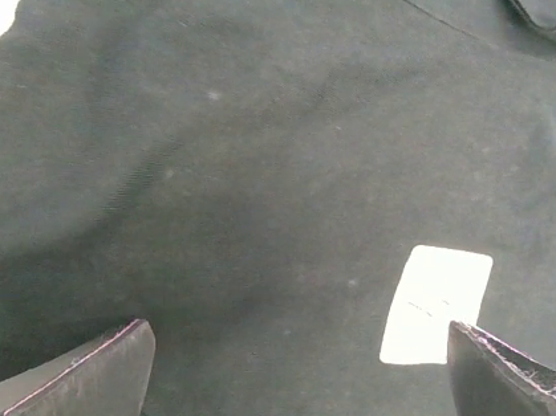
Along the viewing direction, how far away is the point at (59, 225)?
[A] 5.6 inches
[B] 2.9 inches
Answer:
A
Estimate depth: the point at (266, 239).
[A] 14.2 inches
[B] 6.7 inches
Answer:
B
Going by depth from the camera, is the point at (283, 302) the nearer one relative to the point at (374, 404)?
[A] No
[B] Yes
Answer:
B
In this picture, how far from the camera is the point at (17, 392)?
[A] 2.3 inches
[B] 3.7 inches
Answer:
B
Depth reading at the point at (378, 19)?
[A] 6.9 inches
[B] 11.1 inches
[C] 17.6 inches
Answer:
A
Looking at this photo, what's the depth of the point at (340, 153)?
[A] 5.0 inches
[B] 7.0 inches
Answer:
B
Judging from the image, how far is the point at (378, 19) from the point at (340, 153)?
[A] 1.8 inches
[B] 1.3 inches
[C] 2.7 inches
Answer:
A
